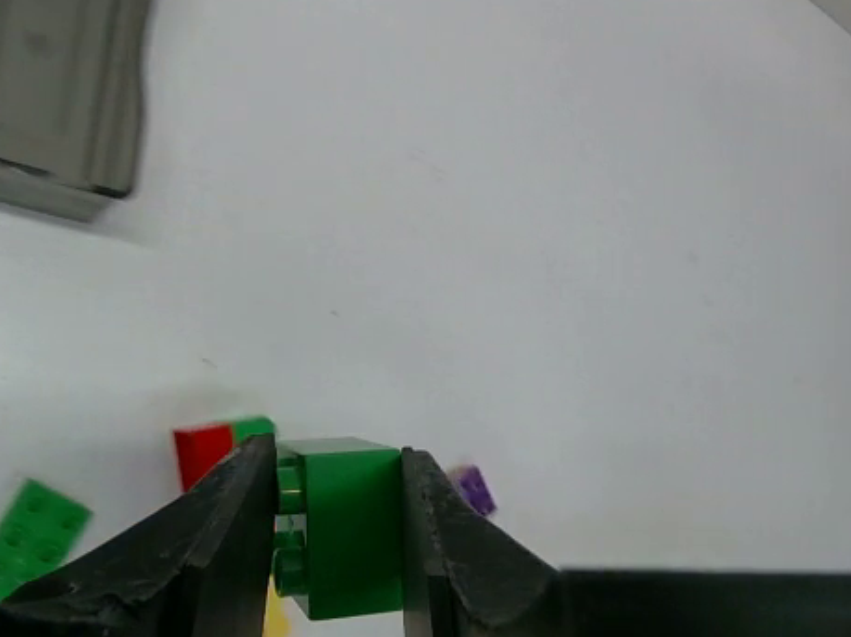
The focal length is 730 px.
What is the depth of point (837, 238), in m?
0.70
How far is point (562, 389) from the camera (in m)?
0.50
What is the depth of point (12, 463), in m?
0.32
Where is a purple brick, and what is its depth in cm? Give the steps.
Pixel: (467, 476)
Endpoints: (459, 466), (490, 513)
Apparent size = sqrt((490 - 459)^2 + (513 - 466)^2) = 56 px
Real size ≈ 3.3 cm
Depth = focal length * real size / apparent size = 730 * 3.3 / 56 = 43.0 cm
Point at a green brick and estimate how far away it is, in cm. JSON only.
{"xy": [41, 526], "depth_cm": 31.7}
